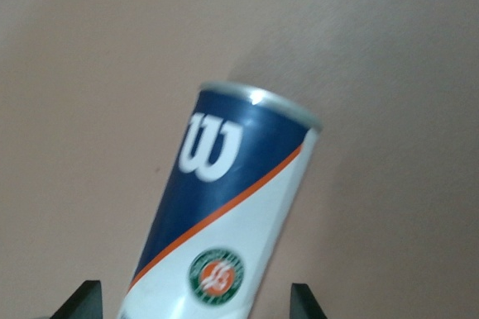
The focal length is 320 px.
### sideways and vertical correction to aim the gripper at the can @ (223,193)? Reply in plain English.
I'd say 0.5 in right and 2.2 in up.

